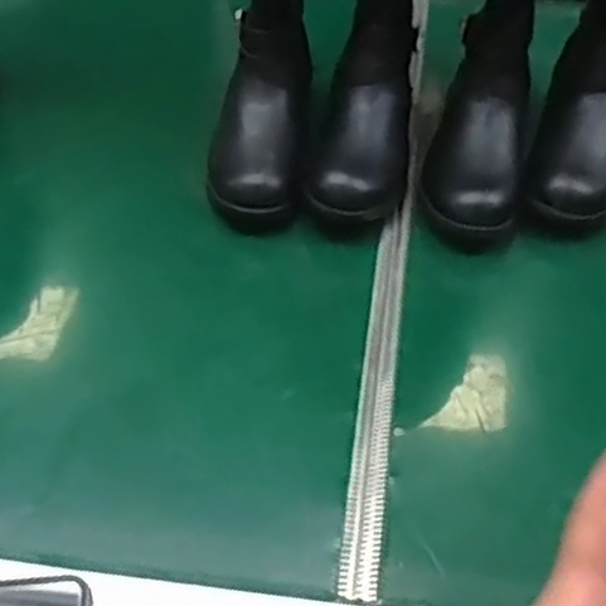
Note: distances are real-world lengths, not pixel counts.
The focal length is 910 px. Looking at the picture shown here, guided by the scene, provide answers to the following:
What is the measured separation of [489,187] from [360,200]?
10.8cm

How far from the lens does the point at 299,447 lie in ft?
2.005

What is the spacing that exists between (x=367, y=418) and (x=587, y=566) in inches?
10.85

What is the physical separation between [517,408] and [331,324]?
0.478ft

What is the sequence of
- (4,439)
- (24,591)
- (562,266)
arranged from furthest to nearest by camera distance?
1. (562,266)
2. (4,439)
3. (24,591)

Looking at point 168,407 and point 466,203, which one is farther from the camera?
point 466,203

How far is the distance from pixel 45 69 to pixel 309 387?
0.744 metres

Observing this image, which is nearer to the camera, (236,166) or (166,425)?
(166,425)

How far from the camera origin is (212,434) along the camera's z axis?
2.007ft

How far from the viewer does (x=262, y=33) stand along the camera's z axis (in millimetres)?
750

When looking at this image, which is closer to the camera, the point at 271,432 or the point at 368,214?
the point at 271,432

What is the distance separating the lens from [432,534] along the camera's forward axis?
1.848 ft

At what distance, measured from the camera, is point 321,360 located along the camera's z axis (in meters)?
0.644

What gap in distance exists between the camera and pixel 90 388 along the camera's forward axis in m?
0.613

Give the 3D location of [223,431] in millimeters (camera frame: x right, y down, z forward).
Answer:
(-52, 84, 612)

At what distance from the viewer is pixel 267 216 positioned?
0.767 m

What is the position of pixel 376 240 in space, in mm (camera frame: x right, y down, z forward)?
(62, -54, 764)

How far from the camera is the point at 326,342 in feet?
2.159

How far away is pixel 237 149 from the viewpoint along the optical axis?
2.558 ft

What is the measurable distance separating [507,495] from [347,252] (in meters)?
0.251

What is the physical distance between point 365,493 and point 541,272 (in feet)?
0.879

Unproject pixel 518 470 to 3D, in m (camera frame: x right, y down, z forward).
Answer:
(0.143, 0.110, 0.605)

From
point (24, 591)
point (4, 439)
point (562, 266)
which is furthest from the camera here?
point (562, 266)
